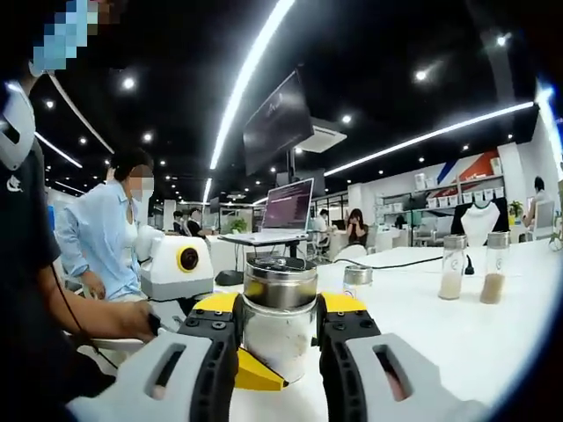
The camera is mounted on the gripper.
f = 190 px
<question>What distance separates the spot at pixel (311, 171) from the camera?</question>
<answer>7.1 feet.</answer>
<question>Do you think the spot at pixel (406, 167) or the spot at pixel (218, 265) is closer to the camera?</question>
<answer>The spot at pixel (218, 265).</answer>
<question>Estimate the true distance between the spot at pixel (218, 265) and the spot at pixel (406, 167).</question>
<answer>17.5 feet.</answer>
